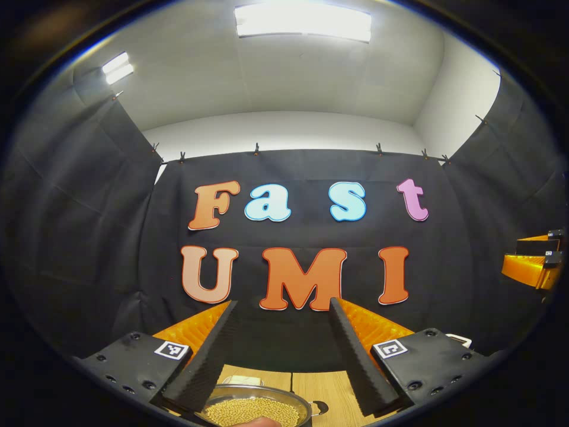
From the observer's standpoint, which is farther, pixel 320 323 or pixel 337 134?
pixel 337 134

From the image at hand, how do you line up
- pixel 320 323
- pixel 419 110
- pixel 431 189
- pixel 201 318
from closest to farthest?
pixel 201 318
pixel 320 323
pixel 431 189
pixel 419 110

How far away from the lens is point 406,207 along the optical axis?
797 mm

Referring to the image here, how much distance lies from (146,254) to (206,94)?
2.21 meters

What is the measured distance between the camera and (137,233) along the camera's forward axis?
79.1cm

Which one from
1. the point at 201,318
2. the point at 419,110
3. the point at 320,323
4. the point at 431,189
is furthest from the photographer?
the point at 419,110

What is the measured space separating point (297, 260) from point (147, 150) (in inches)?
47.08

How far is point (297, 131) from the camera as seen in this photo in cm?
219.1

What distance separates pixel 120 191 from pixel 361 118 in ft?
9.60

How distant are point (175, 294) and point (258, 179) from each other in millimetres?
807

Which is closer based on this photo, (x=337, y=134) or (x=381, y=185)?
(x=381, y=185)

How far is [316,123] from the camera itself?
7.361ft

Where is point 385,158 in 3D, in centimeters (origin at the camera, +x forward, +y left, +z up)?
(94.7, -58.9, 36.6)

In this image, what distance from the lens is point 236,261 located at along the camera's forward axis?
774 millimetres

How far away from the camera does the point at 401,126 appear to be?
225.2 centimetres

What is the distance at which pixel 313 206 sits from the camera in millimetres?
855

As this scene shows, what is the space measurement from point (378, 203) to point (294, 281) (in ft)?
1.86

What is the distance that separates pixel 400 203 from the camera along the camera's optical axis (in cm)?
81.3

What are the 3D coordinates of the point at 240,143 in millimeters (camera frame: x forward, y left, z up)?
(2105, 529, 967)

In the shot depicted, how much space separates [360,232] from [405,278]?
1.048 feet

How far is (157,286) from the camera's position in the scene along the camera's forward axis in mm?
730

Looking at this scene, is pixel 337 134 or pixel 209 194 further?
pixel 337 134

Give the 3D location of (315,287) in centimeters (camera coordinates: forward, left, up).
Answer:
(70.0, -12.4, -33.8)
